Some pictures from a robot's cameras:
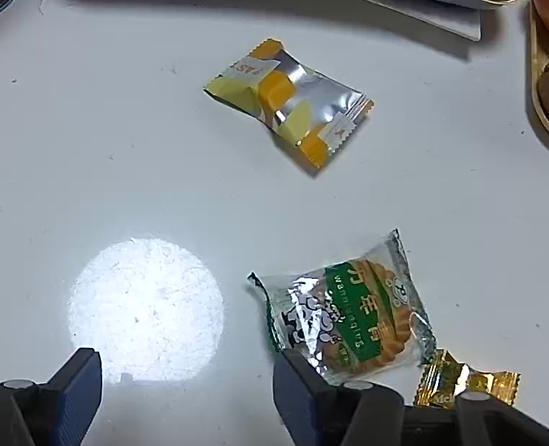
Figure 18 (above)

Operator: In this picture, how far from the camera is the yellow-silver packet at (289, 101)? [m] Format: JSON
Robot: {"estimate_m": 0.262}
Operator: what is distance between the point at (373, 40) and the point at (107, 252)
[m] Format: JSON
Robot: {"estimate_m": 0.197}
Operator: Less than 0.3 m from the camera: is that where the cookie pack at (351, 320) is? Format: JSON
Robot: {"estimate": true}
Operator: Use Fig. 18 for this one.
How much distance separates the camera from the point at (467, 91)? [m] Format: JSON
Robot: {"estimate_m": 0.309}
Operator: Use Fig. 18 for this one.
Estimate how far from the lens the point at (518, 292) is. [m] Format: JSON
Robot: {"estimate_m": 0.273}
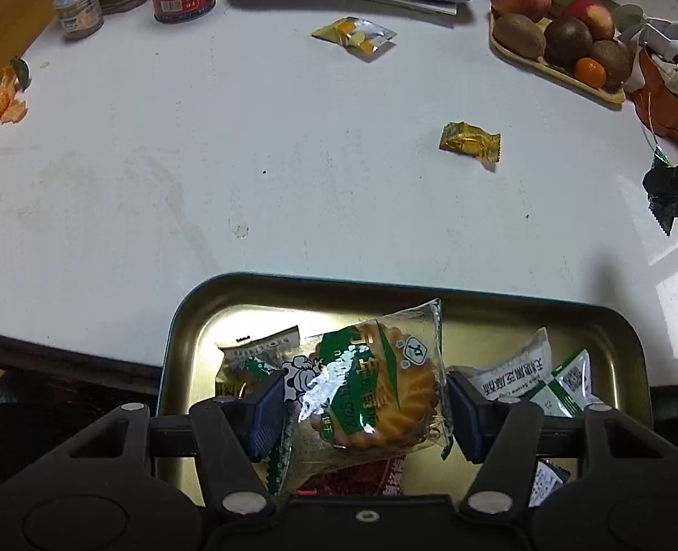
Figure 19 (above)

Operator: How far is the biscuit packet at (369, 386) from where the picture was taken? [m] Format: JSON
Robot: {"estimate_m": 0.137}
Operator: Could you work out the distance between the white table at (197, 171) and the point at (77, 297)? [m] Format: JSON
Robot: {"estimate_m": 0.129}
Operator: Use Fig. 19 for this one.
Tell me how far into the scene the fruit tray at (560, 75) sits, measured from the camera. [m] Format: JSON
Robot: {"estimate_m": 0.386}
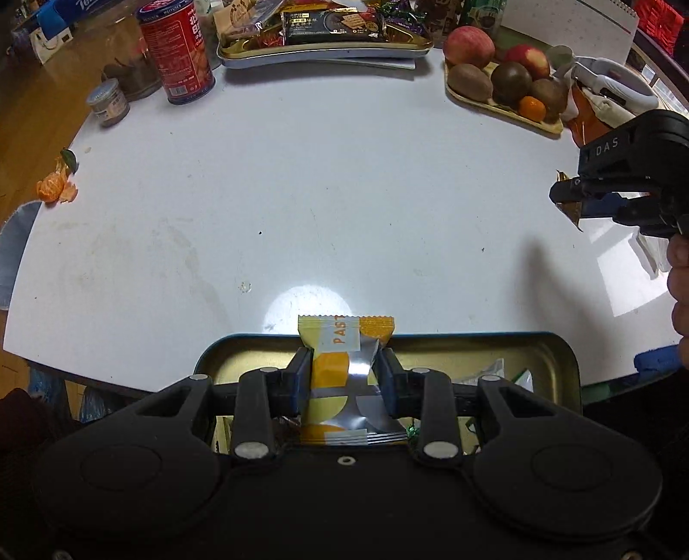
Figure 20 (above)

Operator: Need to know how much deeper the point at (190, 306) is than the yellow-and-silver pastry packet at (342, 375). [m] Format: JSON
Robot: {"estimate_m": 0.120}
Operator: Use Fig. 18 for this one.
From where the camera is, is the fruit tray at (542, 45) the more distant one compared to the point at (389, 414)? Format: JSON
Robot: {"estimate": true}
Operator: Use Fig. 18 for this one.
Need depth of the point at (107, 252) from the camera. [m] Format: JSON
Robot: {"estimate_m": 0.238}
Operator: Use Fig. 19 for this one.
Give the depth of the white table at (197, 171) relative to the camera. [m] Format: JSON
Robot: {"estimate_m": 0.299}
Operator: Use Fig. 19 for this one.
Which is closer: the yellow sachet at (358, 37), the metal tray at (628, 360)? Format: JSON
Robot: {"estimate": "metal tray"}
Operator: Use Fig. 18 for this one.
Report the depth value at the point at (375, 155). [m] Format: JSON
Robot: {"estimate_m": 0.281}
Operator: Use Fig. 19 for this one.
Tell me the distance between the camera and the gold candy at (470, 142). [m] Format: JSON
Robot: {"estimate_m": 0.318}
